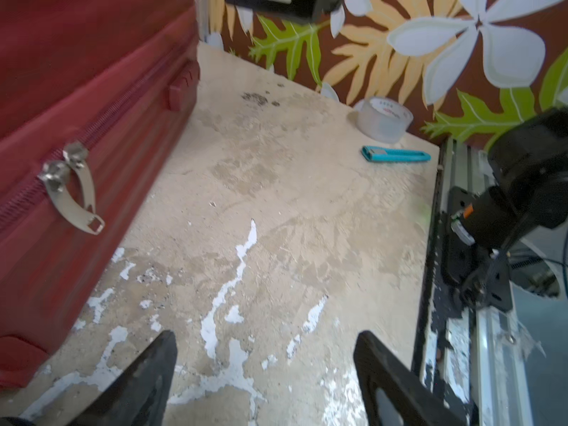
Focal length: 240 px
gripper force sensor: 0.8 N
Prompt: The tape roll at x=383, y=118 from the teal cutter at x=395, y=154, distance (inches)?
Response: 2.9 inches

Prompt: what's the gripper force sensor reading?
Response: 0.8 N

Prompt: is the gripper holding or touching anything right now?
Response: no, nothing between the fingers

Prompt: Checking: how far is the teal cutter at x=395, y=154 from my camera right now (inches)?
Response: 17.6 inches

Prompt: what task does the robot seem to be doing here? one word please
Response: unclear

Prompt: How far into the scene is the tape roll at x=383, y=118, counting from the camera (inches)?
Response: 18.4 inches

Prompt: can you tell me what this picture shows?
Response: a worn, scuffed tabletop with a red zippered case on the left, a roll of tape and a teal cutter near the far edge, and a floral patterned backdrop behind them.

